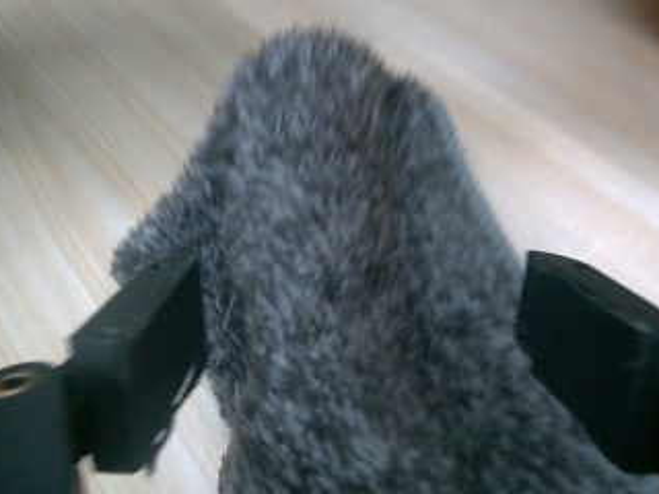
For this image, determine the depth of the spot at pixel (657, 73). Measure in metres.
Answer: The camera is 0.166 m from the spot at pixel (657, 73).
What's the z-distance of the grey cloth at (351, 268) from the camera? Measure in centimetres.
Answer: 13.2 cm from the camera.
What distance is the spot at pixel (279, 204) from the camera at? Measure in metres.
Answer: Estimated at 0.146 m.
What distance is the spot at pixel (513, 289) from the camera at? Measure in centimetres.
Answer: Around 12.5 cm.
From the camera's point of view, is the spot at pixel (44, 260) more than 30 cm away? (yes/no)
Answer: no
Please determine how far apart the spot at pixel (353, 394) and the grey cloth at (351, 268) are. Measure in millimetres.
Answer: I get 39 mm.
